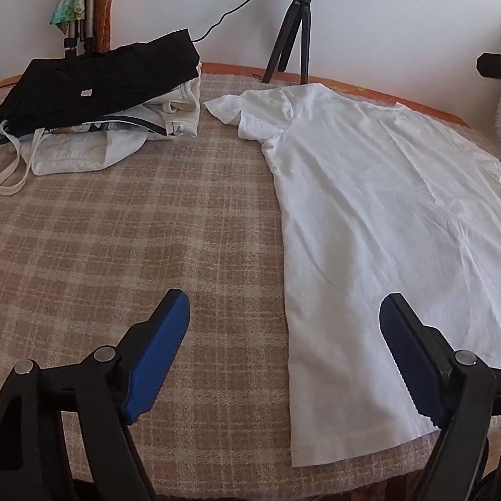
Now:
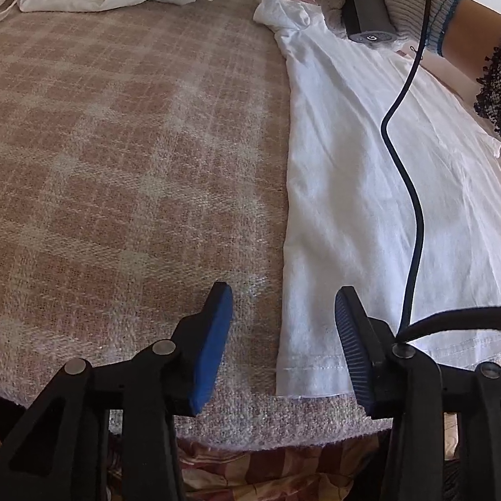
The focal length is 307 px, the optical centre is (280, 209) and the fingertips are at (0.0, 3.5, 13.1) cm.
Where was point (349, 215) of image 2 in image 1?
[339, 325]
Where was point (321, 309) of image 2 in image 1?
[319, 406]
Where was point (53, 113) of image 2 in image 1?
[97, 288]
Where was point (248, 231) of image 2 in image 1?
[259, 359]
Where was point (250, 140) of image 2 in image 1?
[252, 279]
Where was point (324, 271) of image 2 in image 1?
[320, 378]
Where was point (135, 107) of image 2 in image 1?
[157, 271]
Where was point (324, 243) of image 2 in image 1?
[318, 358]
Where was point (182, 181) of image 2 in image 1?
[206, 330]
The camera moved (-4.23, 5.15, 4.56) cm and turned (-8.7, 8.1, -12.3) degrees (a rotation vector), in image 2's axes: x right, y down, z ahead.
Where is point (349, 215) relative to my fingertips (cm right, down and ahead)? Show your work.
Same point in image 1: (339, 325)
Lens distortion: small
Corrected for the turn = (339, 325) rotated by (8.7, -8.1, 12.3) degrees = (274, 278)
Shift in x = 274 - 349 = -75 px
Pixels from centre = 274 - 280 = -6 px
Depth = (focal length · move right - pixels from centre · move ahead) / shift = (307 · (-4.23) - (-6) · 4.56) / (-75) = (-1298.61 - (-27.36)) / (-75) = -1271.25 / (-75) = 16.9 cm
Right of the camera = (x - centre x) · depth / focal length = (349 - 280) · 16.9 / 307 = 3.8 cm
Down from the camera = (y - centre y) · depth / focal length = (215 - 209) · 16.9 / 307 = 0.3 cm
Offset = (right, down, depth) - fingertips = (3.8, 0.3, 16.9) - (0.0, 3.5, 13.1) = (3.8, -3.2, 3.8) cm
Is that point where the fingertips would close? no
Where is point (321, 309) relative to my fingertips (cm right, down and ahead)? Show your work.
Same point in image 1: (319, 406)
Lens distortion: large, but it mostly cancels out here
Corrected for the turn = (319, 406) rotated by (8.7, -8.1, 12.3) degrees = (240, 345)
Shift in x = 240 - 321 = -81 px
Pixels from centre = 240 - 280 = -40 px
Depth = (focal length · move right - pixels from centre · move ahead) / shift = (307 · (-4.23) - (-40) · 4.56) / (-81) = (-1298.61 - (-182.4)) / (-81) = -1116.21 / (-81) = 13.8 cm
Right of the camera ≈ 1.9 cm
Down from the camera ≈ 4.7 cm
Offset = (right, down, depth) - fingertips = (1.9, 4.7, 13.8) - (0.0, 3.5, 13.1) = (1.9, 1.2, 0.7) cm
Is that point where the fingertips would close? maybe
